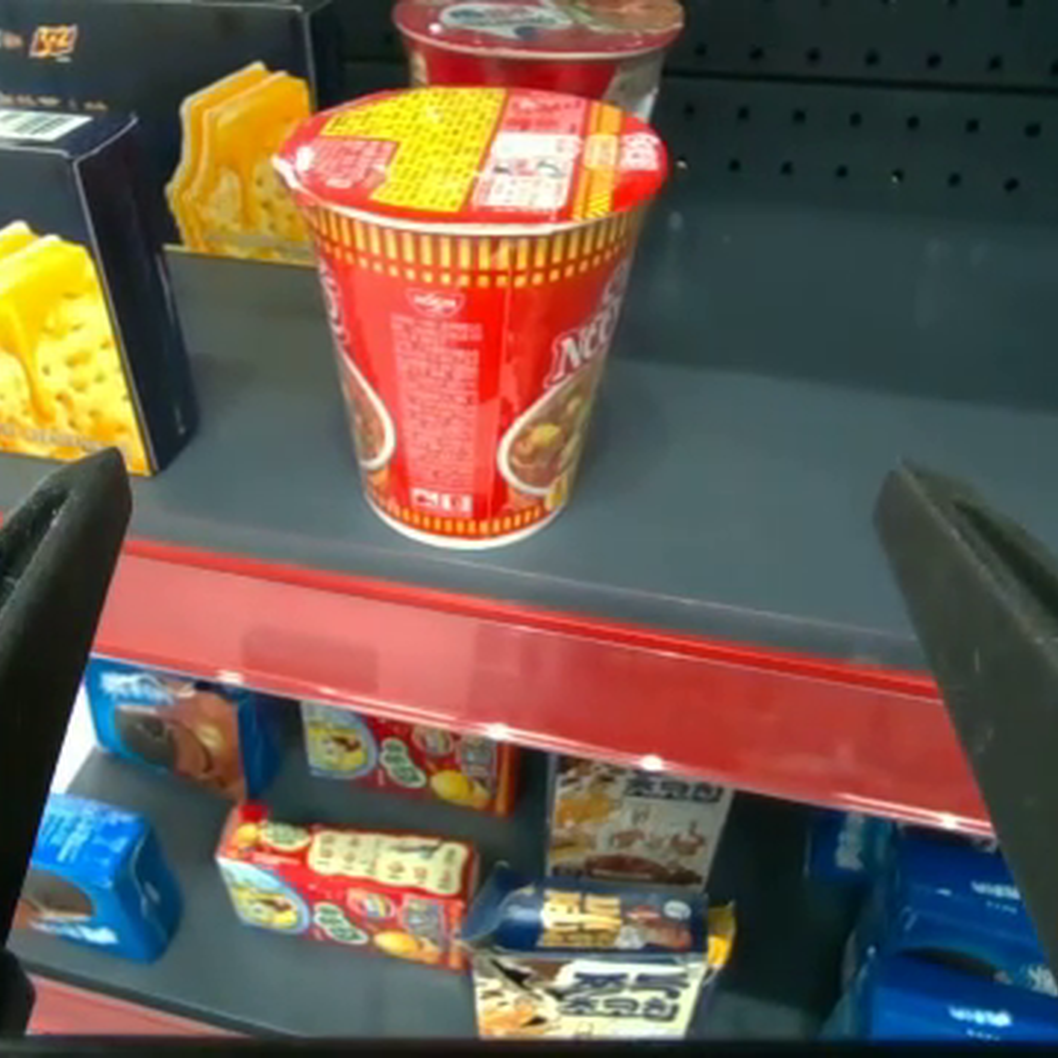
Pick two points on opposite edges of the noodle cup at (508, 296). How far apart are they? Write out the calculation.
Real span ≈ 11.8 cm
Edge pixels: (453, 88), (563, 497)
Apparent span = √((563 - 453)² + (497 - 88)²) = 424 px
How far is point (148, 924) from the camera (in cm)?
57.3
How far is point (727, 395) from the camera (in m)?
0.331
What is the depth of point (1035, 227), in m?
0.414
